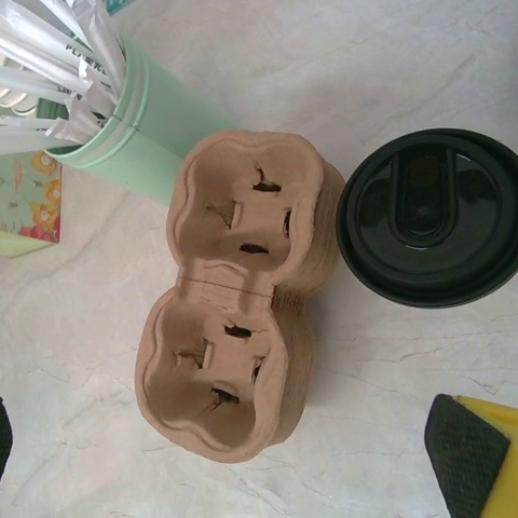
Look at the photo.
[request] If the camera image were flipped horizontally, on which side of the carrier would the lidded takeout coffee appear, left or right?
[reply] left
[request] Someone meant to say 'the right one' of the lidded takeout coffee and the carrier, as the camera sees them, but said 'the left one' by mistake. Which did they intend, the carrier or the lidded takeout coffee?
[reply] the lidded takeout coffee
